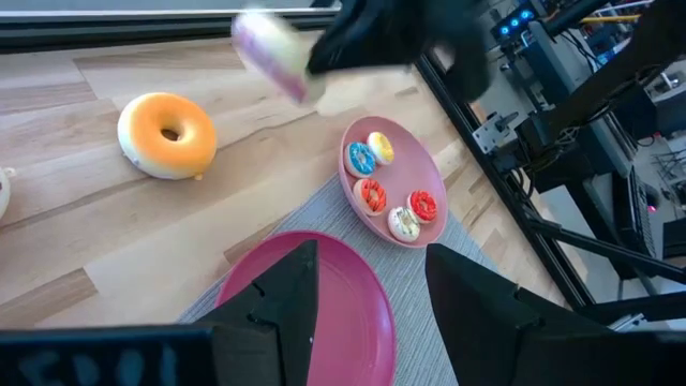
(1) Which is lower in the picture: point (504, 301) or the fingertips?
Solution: Point (504, 301)
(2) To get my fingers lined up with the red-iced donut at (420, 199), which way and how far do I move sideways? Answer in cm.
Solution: Right 9.5cm
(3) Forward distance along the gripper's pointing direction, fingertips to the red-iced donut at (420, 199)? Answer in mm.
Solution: 368mm
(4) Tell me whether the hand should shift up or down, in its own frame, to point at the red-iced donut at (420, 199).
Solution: Down
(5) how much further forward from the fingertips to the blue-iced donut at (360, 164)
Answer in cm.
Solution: 33.6cm
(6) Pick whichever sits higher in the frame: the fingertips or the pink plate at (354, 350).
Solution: The fingertips
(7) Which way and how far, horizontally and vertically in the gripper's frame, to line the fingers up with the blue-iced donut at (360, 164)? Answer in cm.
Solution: Right 0.7cm, then down 5.9cm
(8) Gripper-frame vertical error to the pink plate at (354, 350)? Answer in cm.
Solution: Down 21.7cm
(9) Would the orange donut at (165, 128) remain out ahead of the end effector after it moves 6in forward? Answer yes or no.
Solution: Yes
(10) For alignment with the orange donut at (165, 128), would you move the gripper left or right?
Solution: Left
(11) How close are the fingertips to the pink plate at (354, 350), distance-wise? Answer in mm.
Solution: 286mm
